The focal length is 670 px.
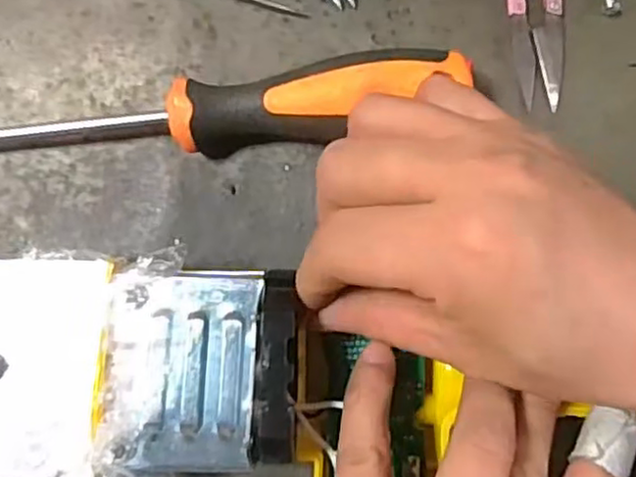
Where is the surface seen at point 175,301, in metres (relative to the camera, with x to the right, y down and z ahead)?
(-0.042, 0.018, 0.213)

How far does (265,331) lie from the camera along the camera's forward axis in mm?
198

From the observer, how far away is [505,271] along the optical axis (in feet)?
0.500

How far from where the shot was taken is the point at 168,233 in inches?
9.71

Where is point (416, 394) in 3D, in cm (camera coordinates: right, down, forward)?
(3.4, 5.2, 22.9)

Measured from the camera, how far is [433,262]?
0.523ft

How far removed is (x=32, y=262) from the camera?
0.714 feet

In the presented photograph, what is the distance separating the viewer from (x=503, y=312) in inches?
6.17

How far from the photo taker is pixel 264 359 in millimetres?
197

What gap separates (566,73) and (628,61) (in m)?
0.026

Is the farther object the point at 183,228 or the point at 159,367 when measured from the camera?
the point at 183,228

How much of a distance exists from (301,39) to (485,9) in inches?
2.81

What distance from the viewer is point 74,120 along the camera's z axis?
249 mm

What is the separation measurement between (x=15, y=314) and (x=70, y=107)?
0.251ft

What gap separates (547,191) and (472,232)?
0.94 inches

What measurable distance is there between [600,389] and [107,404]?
14.2 cm

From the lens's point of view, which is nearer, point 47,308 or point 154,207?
point 47,308

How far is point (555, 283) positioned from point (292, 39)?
14.3 cm

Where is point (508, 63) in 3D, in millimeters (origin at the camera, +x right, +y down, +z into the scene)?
(73, -67, 243)

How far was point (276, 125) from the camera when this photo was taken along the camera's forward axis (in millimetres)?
227
